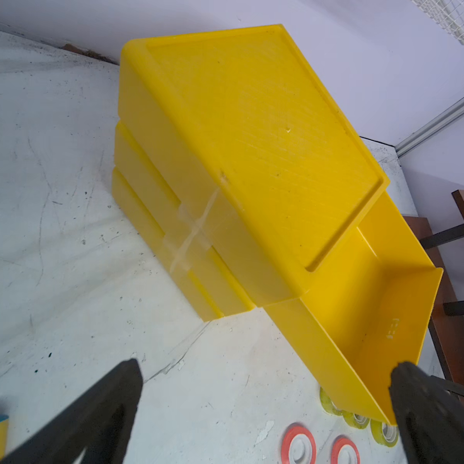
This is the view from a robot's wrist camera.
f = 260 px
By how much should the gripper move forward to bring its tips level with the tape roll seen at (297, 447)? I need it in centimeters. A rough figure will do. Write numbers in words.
Thirteen centimetres.
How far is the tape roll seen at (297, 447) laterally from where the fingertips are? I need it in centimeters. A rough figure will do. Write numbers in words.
Right: four centimetres.
